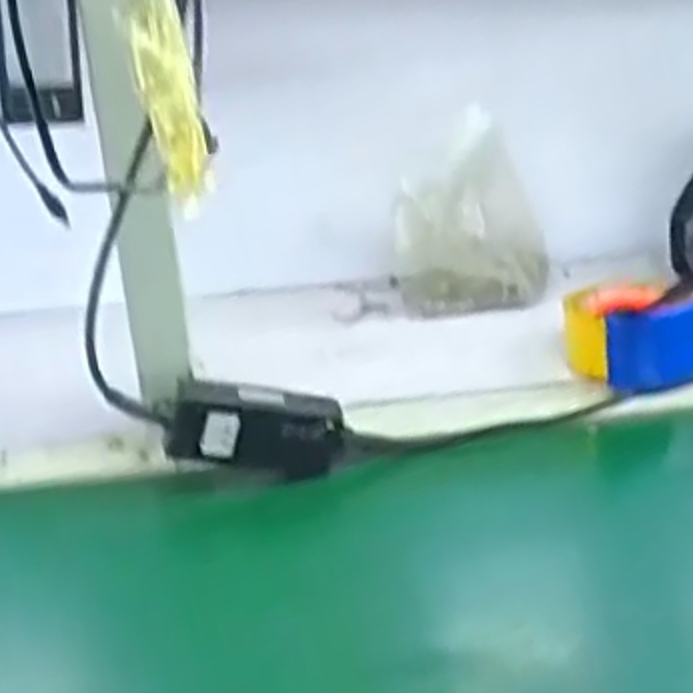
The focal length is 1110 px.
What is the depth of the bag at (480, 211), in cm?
98.2
